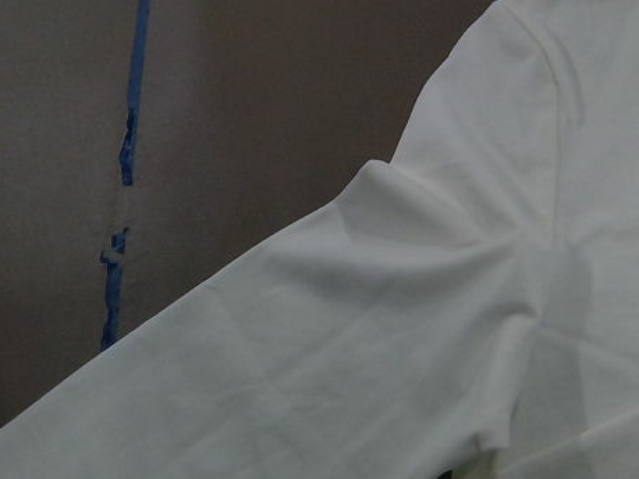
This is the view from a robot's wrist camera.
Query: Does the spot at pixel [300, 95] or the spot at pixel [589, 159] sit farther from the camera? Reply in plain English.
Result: Farther: the spot at pixel [300, 95]
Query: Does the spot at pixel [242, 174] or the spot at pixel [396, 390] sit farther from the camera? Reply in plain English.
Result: Farther: the spot at pixel [242, 174]
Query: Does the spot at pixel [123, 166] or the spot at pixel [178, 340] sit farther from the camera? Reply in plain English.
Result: Farther: the spot at pixel [123, 166]
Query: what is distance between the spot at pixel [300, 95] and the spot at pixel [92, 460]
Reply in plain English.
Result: Close to 21.7 centimeters.
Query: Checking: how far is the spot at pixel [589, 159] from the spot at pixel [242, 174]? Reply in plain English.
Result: About 17.6 centimeters, straight-line.
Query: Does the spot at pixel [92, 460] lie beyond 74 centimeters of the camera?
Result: No.
